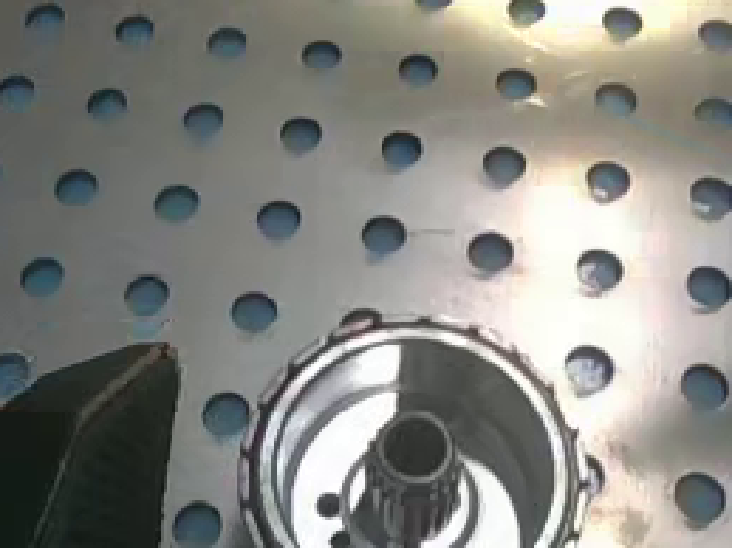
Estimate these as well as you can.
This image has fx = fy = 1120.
**Question:** Check whether the distance from the camera to point <428, 252> exceeds 27 centimeters.
[A] No
[B] Yes
**Answer:** [A] No

**Question:** Is point <185, 187> in excess of 40 centimeters from the lens?
[A] No
[B] Yes
**Answer:** [A] No

**Question:** What's the as-the-crow-flies distance from point <329, 173> to the roller at <416, 492>?
[A] 13.7 centimeters
[B] 2.9 centimeters
[C] 30.0 centimeters
[D] 6.3 centimeters
**Answer:** [D] 6.3 centimeters

**Question:** what is distance of the roller at <416, 492> to the camera
[A] 10.6 centimeters
[B] 6.2 centimeters
[C] 3.6 centimeters
[D] 2.1 centimeters
**Answer:** [A] 10.6 centimeters

**Question:** I need to know: is point <354, 436> nearer the camera than point <185, 394> is?
[A] No
[B] Yes
**Answer:** [B] Yes

